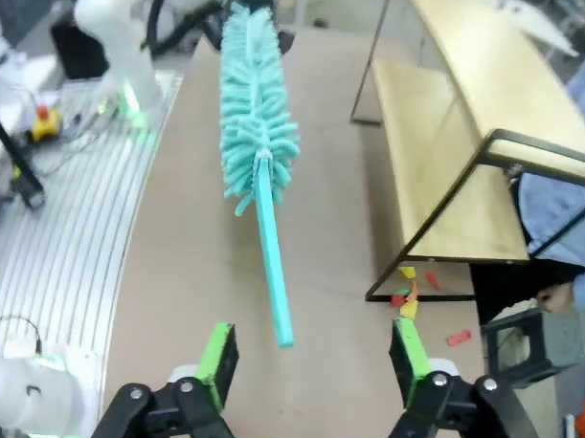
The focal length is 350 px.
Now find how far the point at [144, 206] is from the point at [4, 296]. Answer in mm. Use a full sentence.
The distance separating the point at [4, 296] and the point at [144, 206] is roughly 445 millimeters.
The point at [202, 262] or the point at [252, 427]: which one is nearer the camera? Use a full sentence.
Out of the point at [202, 262] and the point at [252, 427], closest to the camera is the point at [252, 427].
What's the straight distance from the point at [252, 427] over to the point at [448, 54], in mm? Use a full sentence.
The vector from the point at [252, 427] to the point at [448, 54] has a length of 515 millimeters.
